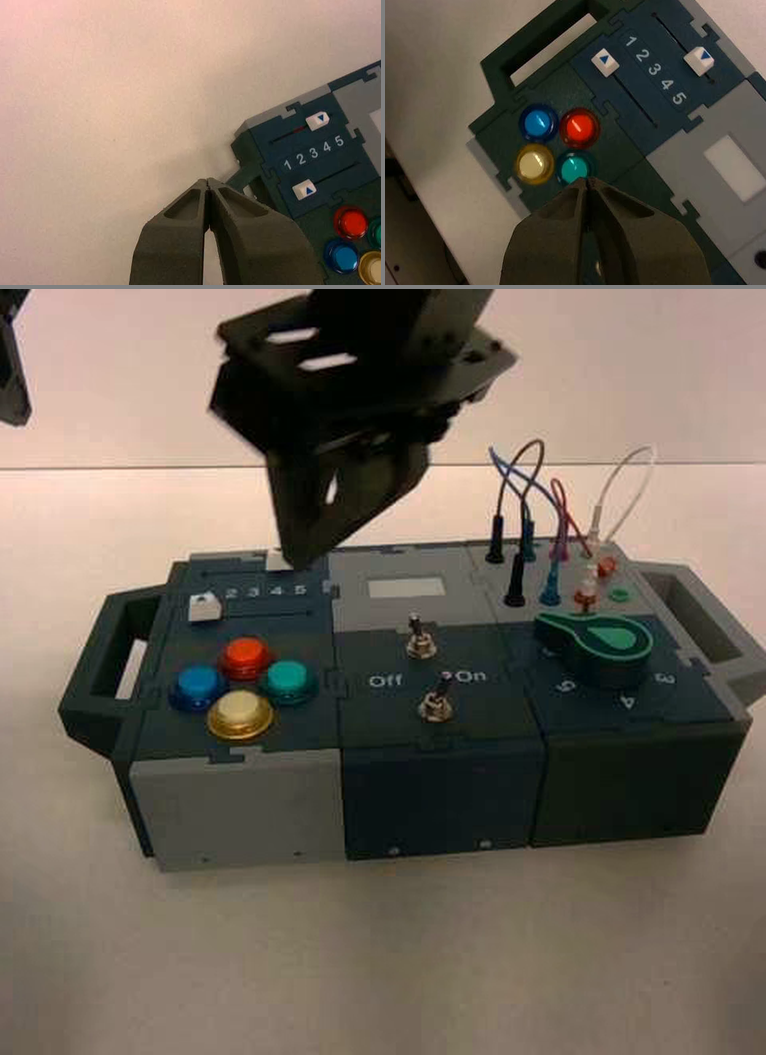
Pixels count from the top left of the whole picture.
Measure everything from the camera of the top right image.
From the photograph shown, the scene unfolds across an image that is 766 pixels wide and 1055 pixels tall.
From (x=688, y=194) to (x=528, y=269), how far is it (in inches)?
6.97

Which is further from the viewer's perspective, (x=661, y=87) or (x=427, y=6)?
(x=427, y=6)

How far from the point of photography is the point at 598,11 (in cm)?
23.4

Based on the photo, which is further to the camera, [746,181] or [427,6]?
[427,6]

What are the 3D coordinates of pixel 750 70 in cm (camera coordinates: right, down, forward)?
(13.7, -5.7, 21.4)

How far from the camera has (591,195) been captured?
0.406 ft

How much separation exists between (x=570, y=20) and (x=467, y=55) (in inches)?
5.87

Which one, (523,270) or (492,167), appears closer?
(523,270)

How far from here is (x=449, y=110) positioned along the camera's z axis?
320 mm

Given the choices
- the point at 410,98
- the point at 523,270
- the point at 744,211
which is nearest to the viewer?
the point at 523,270

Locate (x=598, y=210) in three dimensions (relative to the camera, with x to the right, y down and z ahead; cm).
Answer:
(0.9, 2.8, 11.0)

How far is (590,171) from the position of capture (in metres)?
0.214

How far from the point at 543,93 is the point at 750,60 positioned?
9.22 inches

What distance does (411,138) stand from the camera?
1.058ft

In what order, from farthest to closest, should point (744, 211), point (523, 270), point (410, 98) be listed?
point (410, 98), point (744, 211), point (523, 270)

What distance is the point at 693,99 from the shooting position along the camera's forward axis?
21.6 centimetres

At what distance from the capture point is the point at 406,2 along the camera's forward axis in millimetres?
330

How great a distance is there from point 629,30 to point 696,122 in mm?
91

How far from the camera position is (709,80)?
0.215m

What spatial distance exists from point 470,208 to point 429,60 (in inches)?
7.35

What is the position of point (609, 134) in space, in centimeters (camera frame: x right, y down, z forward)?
(2.7, -0.6, 21.9)

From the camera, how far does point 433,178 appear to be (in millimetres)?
318

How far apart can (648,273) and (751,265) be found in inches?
7.51
